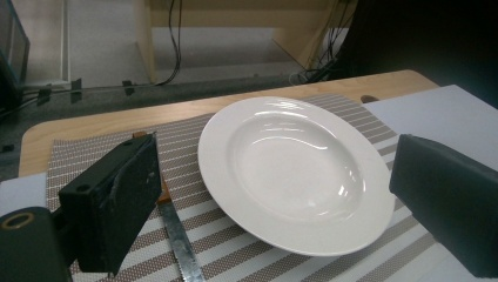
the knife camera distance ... 21.3 centimeters.
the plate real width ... 20.3 centimeters.
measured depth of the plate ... 29.4 centimeters.
